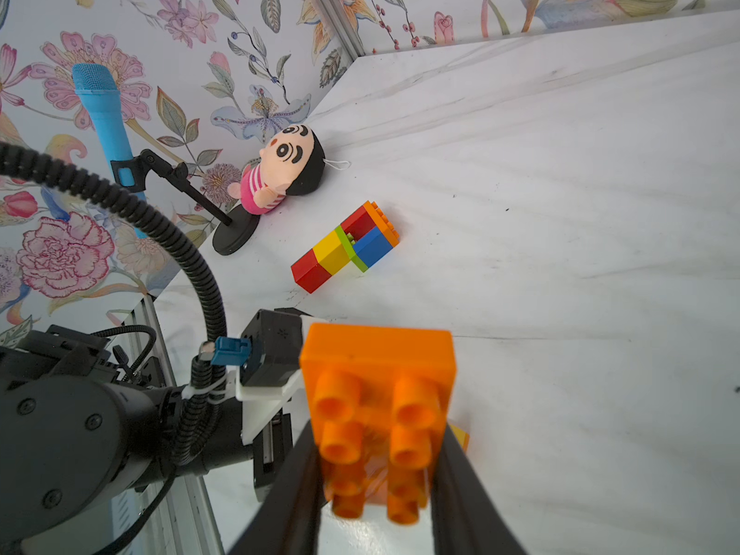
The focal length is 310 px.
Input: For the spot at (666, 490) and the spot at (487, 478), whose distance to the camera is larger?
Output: Seen from the camera, of the spot at (666, 490) and the spot at (487, 478) the further one is the spot at (487, 478).
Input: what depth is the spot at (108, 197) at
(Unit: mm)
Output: From the viewpoint of this photo, the spot at (108, 197) is 113 millimeters away.
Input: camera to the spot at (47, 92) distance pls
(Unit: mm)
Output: In this image, the depth of the spot at (47, 92) is roughly 513 millimeters.
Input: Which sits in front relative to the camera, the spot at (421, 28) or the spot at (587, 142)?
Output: Of the two, the spot at (421, 28) and the spot at (587, 142), the one nearest the camera is the spot at (587, 142).
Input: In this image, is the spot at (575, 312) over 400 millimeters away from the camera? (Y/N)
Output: N
